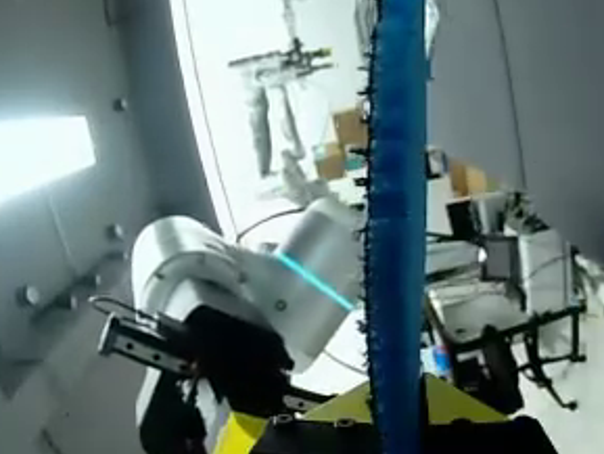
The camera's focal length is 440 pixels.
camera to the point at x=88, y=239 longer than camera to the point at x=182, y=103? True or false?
False.
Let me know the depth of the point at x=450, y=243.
7 feet.
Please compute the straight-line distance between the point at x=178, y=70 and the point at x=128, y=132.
3 feet.
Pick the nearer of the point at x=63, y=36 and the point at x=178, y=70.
The point at x=63, y=36.
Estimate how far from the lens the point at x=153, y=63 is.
15 feet.
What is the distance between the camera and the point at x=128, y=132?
15 feet.
